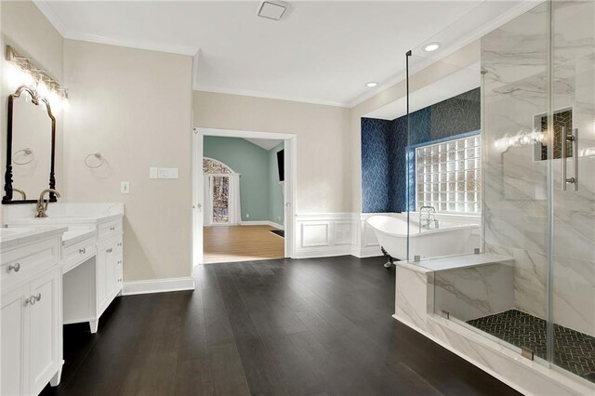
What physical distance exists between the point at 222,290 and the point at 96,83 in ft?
8.12

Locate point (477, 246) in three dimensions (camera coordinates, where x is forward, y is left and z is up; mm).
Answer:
(2957, -1751, -475)

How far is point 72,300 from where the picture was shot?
2182 millimetres

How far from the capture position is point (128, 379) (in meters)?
1.68

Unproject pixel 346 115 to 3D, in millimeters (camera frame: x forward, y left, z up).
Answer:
(5234, -841, 1418)

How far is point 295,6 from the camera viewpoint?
2.56 metres

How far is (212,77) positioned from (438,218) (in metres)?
3.42

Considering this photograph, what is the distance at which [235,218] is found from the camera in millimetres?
10664

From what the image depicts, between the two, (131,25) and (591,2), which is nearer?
(591,2)

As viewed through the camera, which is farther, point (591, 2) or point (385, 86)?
point (385, 86)

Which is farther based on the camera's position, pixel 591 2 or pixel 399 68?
pixel 399 68

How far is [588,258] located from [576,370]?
3.27 feet

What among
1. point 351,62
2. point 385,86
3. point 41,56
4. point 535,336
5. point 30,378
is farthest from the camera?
point 385,86

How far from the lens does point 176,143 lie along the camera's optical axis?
10.8 feet

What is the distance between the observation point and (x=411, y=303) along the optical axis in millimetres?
2387

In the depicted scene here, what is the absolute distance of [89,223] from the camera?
89.0 inches

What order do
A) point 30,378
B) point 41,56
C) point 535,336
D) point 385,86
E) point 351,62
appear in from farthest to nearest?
point 385,86 > point 351,62 > point 41,56 > point 535,336 > point 30,378

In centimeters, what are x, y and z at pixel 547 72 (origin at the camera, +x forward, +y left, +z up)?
(235, -193, 98)

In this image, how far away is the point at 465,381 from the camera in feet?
5.46

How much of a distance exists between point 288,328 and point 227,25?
2731 millimetres

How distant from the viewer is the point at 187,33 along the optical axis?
2.97 meters

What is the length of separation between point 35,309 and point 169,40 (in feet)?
9.03

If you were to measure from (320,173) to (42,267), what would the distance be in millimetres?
4003
